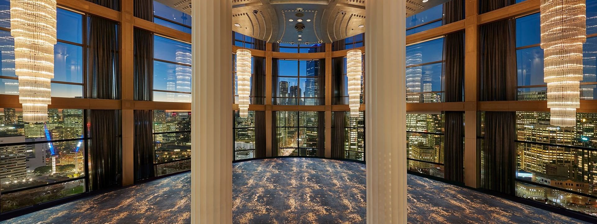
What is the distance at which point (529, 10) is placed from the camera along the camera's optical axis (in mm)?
5520

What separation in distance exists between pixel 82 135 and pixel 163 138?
2.18 meters

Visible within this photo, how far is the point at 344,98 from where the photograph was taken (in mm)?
10195

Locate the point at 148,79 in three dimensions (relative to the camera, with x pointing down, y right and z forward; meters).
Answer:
(-1.19, -5.45, 7.12)

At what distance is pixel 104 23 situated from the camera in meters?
6.18

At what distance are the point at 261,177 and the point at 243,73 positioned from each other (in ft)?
12.5

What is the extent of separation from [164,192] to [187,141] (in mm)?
2835

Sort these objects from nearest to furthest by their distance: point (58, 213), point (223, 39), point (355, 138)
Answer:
point (223, 39) → point (58, 213) → point (355, 138)

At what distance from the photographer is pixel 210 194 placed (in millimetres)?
1311

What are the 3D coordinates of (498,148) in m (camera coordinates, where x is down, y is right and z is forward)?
(1.12, 6.19, 6.05)

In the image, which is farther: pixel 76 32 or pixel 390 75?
pixel 76 32

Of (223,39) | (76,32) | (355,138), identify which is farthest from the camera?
(355,138)

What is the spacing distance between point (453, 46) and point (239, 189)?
887 cm

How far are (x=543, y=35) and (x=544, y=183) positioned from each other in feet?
15.5

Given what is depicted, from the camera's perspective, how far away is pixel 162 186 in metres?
6.35

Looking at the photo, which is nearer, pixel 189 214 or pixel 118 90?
pixel 189 214

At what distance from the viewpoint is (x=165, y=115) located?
770 cm

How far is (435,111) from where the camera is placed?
293 inches

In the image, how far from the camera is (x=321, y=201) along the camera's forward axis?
530 centimetres

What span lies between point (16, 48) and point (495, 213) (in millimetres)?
10041

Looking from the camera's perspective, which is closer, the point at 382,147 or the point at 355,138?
the point at 382,147

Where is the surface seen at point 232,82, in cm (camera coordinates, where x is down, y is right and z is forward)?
(-23, -52, 154)

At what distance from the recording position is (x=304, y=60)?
35.5 feet
